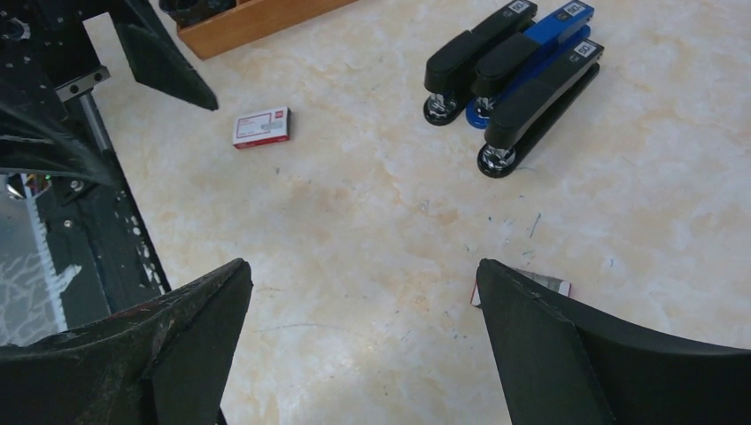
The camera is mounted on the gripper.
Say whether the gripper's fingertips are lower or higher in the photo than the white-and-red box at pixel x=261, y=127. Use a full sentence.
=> The gripper's fingertips are lower in the photo.
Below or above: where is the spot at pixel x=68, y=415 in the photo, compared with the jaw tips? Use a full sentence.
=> The spot at pixel x=68, y=415 appears below the jaw tips in the photo.
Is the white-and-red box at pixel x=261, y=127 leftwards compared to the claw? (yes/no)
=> yes
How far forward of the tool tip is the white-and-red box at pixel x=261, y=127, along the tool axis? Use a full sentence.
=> Depth-wise, along the approach, the white-and-red box at pixel x=261, y=127 lies in front of the fingers by 0.277m.
